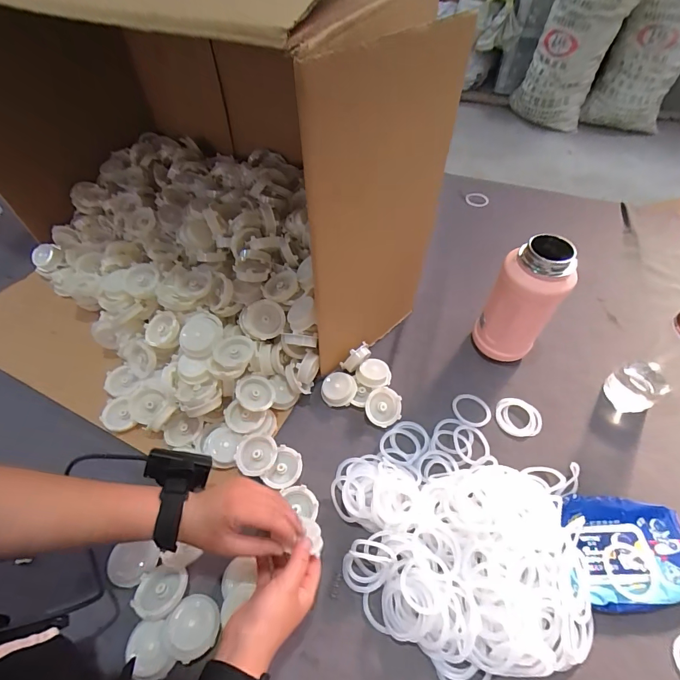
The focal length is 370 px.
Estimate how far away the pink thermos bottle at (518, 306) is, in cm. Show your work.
Opposite edges: (565, 238), (483, 355)
Real size ≈ 22.1 cm
Size in pixels = √((565 - 483)² + (355 - 238)²) = 143 px
Distance = focal length × real size / size in pixels = 370 × 22.1 / 143 = 57.2 cm
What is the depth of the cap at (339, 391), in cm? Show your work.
Opposite edges: (320, 389), (357, 389)
Real size ≈ 5.9 cm
Size in pixels = 357 - 320 = 37 px
Distance = focal length × real size / size in pixels = 370 × 5.9 / 37 = 59.0 cm
